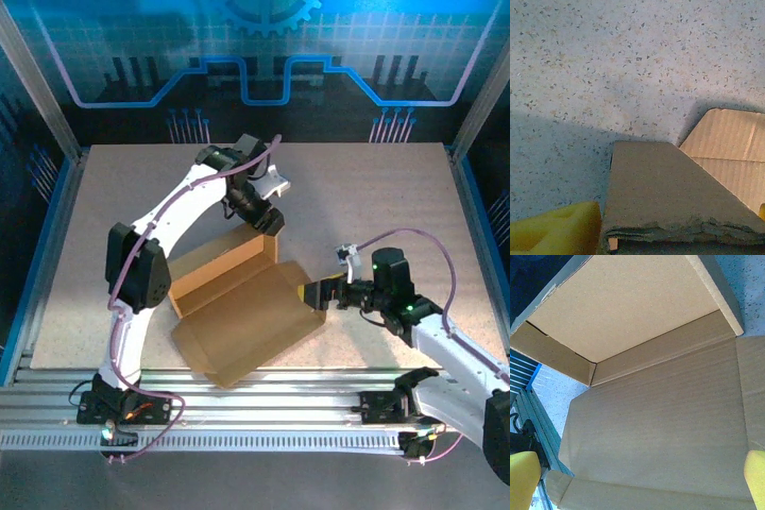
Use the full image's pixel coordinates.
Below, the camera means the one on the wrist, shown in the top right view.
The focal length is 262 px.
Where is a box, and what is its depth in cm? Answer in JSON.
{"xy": [682, 194], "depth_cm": 9.6}
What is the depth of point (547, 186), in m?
0.208
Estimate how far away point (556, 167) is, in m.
0.209
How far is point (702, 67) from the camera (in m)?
0.232
